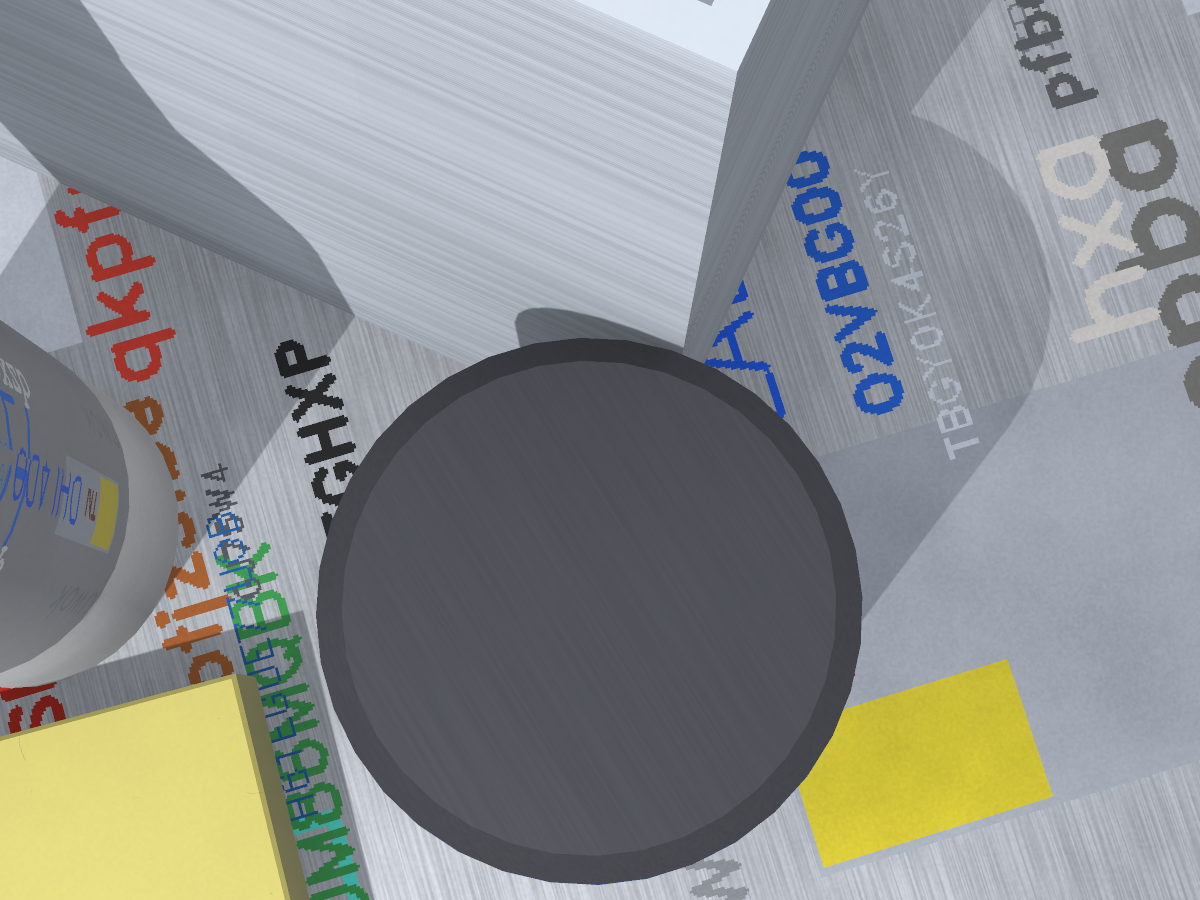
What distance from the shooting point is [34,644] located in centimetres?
32.7

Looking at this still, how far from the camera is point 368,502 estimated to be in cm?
26.9

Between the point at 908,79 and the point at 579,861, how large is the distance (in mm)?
191

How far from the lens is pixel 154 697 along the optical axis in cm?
35.4

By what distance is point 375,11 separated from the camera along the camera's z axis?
0.629ft

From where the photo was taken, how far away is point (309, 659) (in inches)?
14.80

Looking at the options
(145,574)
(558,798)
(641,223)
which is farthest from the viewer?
(145,574)

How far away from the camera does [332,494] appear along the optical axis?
0.380m

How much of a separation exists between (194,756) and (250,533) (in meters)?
0.047

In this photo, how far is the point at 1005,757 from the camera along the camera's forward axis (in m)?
0.373

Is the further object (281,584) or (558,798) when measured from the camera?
(281,584)

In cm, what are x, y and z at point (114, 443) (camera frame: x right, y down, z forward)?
(-8.1, -0.1, 33.6)

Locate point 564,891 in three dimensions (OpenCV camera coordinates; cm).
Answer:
(-0.7, 8.1, 37.0)

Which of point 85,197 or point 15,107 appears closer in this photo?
point 15,107

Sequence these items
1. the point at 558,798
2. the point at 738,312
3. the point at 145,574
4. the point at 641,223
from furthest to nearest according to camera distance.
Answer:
the point at 738,312 > the point at 145,574 > the point at 558,798 > the point at 641,223

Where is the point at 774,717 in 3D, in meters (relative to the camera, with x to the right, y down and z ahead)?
(0.023, 0.035, 0.265)

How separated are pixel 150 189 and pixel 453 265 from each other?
0.266ft

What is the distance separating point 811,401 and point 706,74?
0.717 feet

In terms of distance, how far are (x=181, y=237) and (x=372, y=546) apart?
0.140 meters

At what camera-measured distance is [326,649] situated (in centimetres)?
26.9

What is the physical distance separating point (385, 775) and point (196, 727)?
9.6 centimetres

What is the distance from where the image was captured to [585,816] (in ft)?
0.864

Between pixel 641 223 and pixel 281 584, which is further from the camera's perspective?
pixel 281 584
